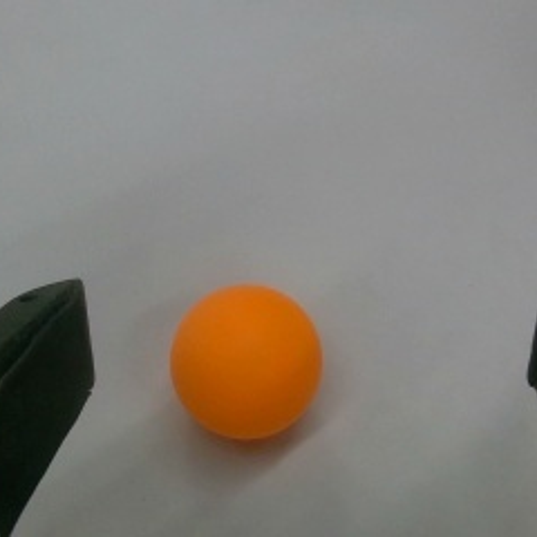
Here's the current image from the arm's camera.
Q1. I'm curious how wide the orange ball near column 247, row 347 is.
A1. About 1.5 inches.

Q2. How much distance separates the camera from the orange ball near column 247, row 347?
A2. About 4.6 inches.

